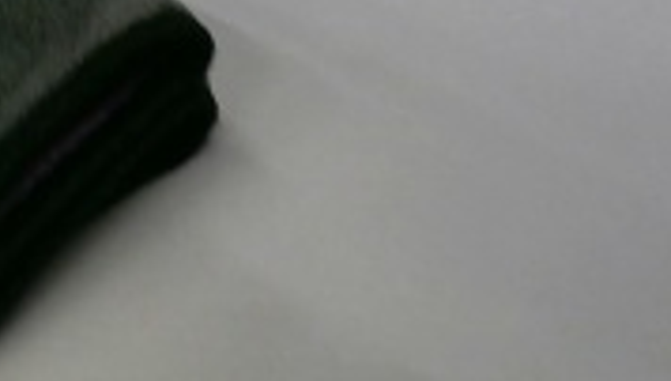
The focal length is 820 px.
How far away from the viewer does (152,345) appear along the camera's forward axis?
0.160 m

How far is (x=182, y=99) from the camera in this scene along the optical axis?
181 mm

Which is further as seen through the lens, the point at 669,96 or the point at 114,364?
the point at 669,96

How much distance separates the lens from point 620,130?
18.2 cm

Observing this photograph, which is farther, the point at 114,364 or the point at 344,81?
the point at 344,81

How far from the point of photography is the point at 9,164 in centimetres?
15.8

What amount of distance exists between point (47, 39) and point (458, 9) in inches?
3.91

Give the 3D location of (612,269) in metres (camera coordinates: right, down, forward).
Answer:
(0.051, 0.015, 0.162)

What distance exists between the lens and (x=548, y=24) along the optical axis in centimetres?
20.3

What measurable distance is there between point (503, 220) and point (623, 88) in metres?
0.044

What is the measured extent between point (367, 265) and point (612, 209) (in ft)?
0.161

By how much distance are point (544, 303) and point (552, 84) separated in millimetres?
56

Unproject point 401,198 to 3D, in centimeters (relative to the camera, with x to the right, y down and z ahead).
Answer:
(1.3, 0.2, 17.6)

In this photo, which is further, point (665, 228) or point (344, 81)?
point (344, 81)

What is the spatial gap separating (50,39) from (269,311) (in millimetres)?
79

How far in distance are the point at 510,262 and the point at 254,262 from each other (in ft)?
0.166

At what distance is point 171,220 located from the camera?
0.178m

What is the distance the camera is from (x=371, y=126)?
0.622ft

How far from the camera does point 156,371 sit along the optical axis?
15.6cm

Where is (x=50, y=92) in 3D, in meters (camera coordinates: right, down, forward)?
(-0.059, -0.020, 0.164)

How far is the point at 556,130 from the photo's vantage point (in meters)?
0.184
